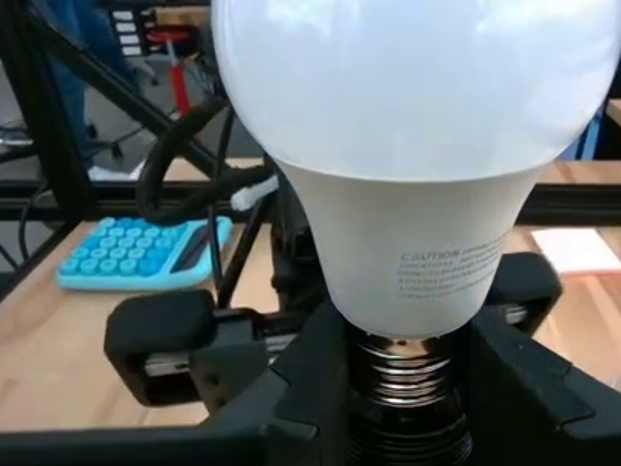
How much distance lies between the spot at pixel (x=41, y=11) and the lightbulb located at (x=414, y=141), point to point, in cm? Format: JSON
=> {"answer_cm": 58.1}
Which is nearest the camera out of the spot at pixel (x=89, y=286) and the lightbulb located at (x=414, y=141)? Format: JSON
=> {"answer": "lightbulb located at (x=414, y=141)"}
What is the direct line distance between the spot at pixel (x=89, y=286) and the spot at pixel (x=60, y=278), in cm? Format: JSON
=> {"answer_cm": 2.9}
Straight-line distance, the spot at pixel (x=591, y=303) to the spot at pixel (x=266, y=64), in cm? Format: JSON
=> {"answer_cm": 47.4}
